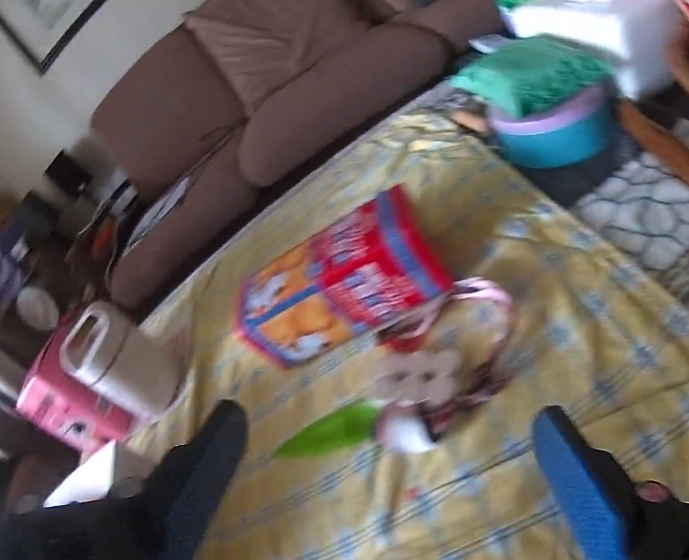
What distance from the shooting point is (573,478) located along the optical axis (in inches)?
3.01

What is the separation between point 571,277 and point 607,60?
20.5 cm

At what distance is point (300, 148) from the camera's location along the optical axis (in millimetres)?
1026

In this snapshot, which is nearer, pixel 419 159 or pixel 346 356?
pixel 346 356

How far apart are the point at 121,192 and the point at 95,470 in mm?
1419

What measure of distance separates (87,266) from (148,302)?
0.257 m

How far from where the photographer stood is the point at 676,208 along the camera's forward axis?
0.671 feet

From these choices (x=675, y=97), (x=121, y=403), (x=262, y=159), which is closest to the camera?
(x=675, y=97)

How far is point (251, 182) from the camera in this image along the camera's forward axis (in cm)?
106.7

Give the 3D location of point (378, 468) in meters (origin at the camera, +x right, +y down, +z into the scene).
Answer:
(0.019, 0.117, 0.235)

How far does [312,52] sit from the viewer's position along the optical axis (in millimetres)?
1259

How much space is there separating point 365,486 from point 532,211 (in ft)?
0.756

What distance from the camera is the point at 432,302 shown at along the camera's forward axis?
0.953 ft

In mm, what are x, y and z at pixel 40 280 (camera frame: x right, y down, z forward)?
(-1402, -8, 1494)

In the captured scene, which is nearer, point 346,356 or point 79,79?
point 346,356

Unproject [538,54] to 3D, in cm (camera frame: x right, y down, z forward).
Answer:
(16.0, -19.7, 28.3)

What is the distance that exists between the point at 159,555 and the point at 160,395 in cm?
41.6

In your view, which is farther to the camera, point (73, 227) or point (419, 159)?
point (73, 227)

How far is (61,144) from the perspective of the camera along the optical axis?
154.1 centimetres

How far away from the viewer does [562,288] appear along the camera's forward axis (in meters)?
0.231

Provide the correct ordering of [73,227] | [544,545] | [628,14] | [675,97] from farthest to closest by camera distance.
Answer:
1. [73,227]
2. [675,97]
3. [628,14]
4. [544,545]

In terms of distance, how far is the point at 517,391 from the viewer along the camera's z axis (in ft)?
0.691

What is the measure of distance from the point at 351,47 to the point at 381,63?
0.790 ft
